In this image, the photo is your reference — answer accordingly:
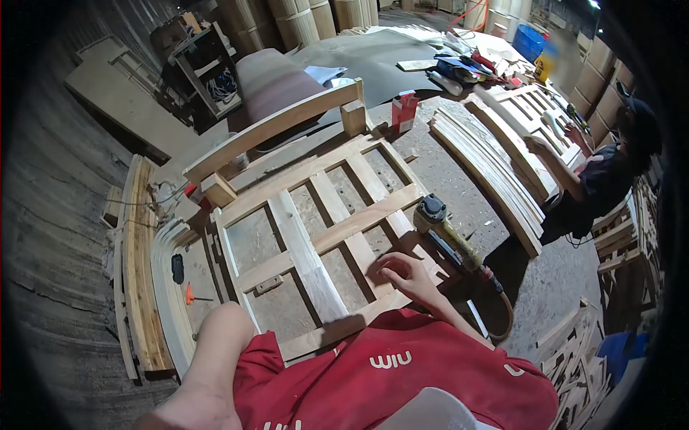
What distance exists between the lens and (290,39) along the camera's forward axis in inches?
56.70

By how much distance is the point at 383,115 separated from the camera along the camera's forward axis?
2.573 feet

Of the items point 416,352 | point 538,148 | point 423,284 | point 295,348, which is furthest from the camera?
point 538,148

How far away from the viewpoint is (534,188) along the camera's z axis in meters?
0.613

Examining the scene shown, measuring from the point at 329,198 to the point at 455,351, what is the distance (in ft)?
1.659

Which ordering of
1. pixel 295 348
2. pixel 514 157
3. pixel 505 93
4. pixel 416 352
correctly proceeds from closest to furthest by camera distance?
1. pixel 416 352
2. pixel 295 348
3. pixel 514 157
4. pixel 505 93

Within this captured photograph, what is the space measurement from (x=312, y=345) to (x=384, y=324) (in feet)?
0.702

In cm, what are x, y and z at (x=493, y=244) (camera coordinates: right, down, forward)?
(48.1, 7.5, 56.2)

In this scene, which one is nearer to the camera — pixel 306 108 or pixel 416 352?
pixel 416 352

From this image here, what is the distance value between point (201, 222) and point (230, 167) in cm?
25.6

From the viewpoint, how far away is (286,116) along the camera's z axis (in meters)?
0.607

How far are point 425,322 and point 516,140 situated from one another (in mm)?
922

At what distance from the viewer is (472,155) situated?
2.099ft

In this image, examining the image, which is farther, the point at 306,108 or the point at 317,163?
the point at 317,163

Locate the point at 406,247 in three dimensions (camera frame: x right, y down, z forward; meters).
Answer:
(0.180, 0.072, 0.565)

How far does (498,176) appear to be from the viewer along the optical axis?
601 mm

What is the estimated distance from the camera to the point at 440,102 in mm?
830

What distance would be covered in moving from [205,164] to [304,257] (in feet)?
1.404

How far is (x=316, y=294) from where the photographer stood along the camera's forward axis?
1.784 ft

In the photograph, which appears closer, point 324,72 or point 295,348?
point 295,348

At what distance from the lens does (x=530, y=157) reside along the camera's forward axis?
25.48 inches

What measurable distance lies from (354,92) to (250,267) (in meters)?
0.632

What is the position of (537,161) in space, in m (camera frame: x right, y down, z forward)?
(0.853, -0.254, 0.630)
